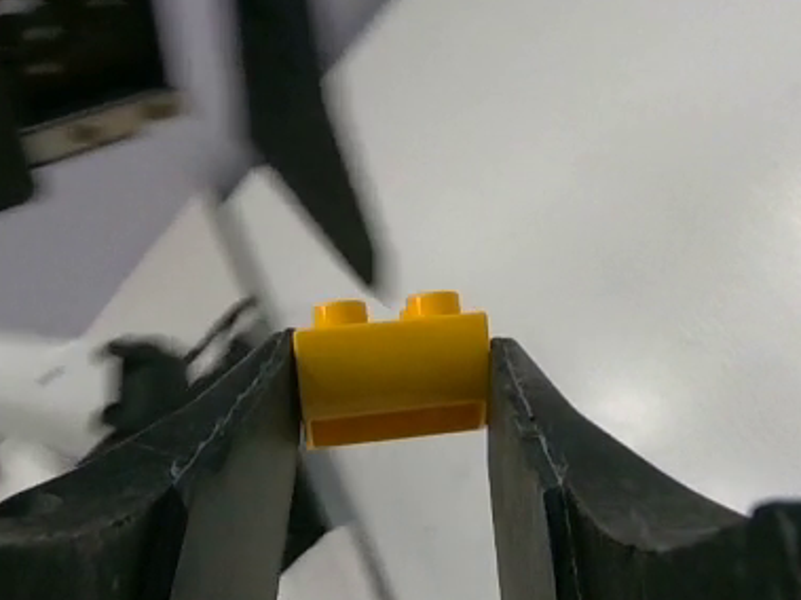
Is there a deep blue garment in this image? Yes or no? No
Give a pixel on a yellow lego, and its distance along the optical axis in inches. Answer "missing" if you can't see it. (x=389, y=366), 5 inches
